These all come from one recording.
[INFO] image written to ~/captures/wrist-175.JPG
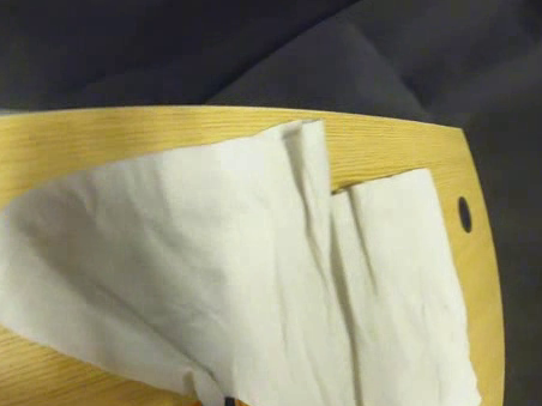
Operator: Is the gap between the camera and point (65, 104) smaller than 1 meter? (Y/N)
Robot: Y
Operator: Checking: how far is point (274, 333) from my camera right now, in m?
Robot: 0.239
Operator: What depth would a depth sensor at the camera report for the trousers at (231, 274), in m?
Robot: 0.227
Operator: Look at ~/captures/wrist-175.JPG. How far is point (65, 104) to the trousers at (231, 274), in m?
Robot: 0.761
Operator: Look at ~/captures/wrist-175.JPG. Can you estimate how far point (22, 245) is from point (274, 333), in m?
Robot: 0.167
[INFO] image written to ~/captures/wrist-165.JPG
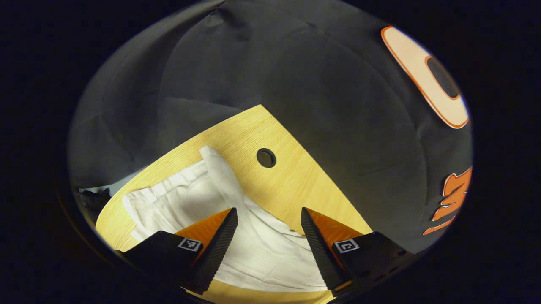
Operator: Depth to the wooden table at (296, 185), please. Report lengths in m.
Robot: 0.370
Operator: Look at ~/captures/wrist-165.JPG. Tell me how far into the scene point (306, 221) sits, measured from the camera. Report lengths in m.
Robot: 0.117
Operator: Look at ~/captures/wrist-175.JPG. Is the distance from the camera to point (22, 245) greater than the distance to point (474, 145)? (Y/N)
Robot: N
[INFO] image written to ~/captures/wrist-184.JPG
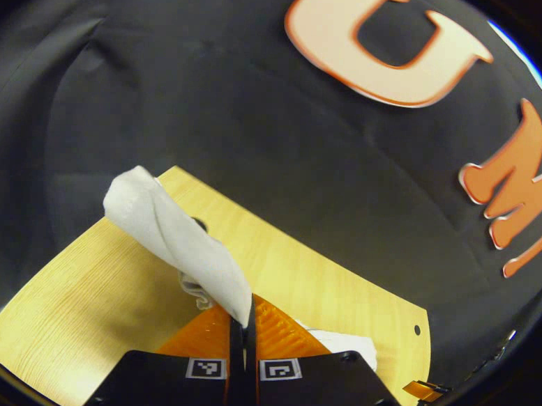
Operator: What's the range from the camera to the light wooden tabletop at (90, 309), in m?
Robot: 0.205
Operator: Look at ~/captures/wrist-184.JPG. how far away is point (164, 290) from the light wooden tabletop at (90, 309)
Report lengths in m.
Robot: 0.131
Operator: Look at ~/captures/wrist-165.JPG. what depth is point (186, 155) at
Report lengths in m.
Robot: 0.248
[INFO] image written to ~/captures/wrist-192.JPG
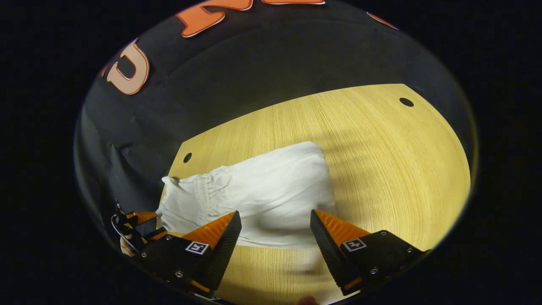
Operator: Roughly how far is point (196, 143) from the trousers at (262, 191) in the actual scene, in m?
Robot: 0.446
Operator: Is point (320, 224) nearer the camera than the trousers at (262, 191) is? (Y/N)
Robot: Y
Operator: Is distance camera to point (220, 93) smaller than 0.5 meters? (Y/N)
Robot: Y
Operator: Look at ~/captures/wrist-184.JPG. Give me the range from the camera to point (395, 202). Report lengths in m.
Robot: 0.438
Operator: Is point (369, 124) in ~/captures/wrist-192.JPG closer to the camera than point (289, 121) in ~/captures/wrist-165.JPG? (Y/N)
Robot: Y
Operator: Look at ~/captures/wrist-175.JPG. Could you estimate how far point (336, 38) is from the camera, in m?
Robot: 0.574
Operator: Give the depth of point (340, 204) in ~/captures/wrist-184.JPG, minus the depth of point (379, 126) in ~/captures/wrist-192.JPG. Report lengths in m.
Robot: 0.235
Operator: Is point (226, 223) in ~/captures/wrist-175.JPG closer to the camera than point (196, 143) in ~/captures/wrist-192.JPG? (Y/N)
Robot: Y
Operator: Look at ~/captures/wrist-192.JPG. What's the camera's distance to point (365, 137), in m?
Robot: 0.254
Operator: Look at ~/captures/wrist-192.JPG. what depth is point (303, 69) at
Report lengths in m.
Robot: 0.298
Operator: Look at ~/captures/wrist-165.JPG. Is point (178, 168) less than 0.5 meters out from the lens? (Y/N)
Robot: Y
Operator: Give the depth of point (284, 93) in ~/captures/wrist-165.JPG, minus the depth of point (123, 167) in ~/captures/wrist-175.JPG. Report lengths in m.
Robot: 0.157
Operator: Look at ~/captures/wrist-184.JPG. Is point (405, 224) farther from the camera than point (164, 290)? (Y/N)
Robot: Y
